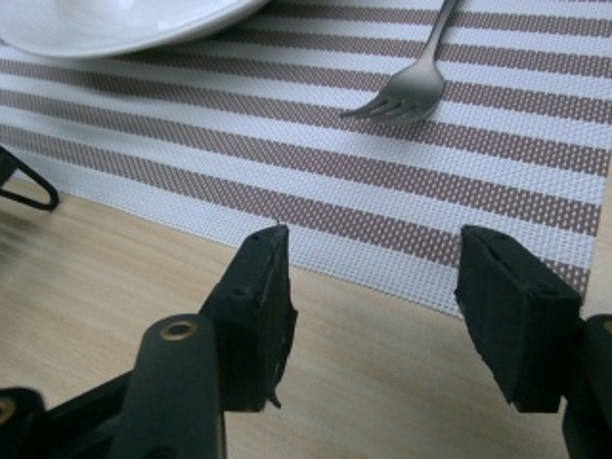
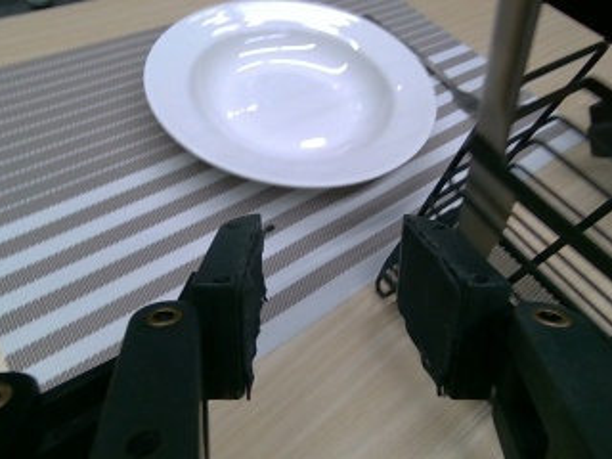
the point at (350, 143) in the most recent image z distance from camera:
303 mm
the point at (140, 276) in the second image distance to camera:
235 mm
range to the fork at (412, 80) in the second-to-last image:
164 mm
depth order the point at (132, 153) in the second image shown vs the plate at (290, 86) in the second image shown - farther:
the plate at (290, 86) in the second image shown
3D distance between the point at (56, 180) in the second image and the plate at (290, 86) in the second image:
185 mm
